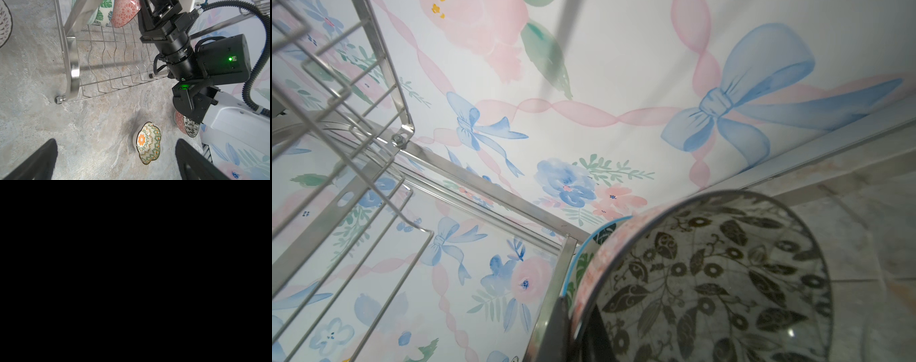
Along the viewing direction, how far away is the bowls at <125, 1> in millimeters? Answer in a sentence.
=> The bowls at <125, 1> sit about 215 millimetres away.
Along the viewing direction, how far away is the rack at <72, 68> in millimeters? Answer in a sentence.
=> The rack at <72, 68> sits about 140 millimetres away.
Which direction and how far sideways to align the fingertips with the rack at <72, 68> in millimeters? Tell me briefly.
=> Maybe 50 millimetres left.
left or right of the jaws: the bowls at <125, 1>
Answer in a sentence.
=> I'd say right.
